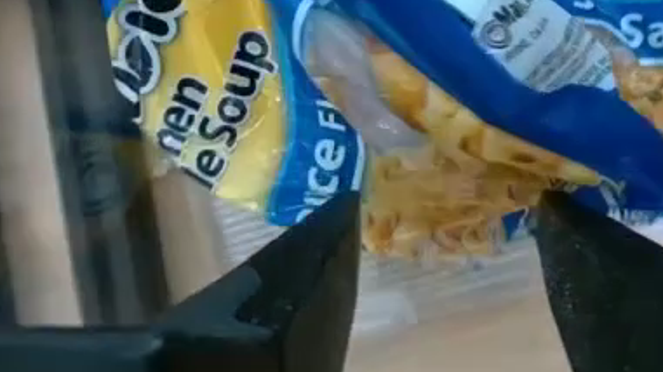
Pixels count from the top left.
> By how much, and which way, is the blue-and-yellow noodle packet at [566, 30] off to the side of the gripper (centimetres)? No need to be exact.
Right 2 cm
> Find the gripper-frame vertical offset from the pointing axis to the blue-and-yellow noodle packet at [566, 30].
(1) up 4 cm (2) down 4 cm
(1) up 4 cm
